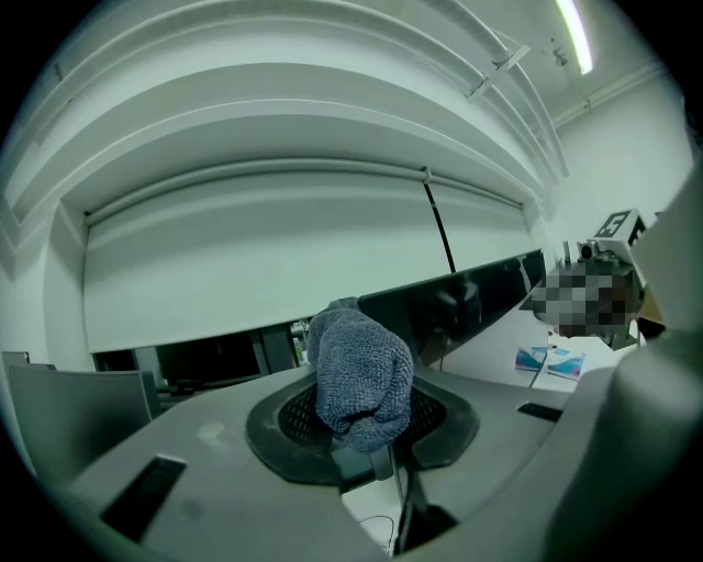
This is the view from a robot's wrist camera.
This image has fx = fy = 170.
**Question:** Let me know whether point (285, 282) is farther from the camera than 20 cm. True or false?
**Answer:** True

**Question:** Can you tell how far point (427, 227) is from the camera?
**Answer:** About 74.0 cm.

**Question:** Does point (234, 305) fall at a range of less than 19 cm from the camera? True or false?
**Answer:** False

**Question:** I want to know how far point (227, 304) is from the camera.
**Answer:** The camera is 43.4 cm from point (227, 304).

**Question:** Camera-to-point (226, 298) range?
**Answer:** Maybe 43.5 cm.

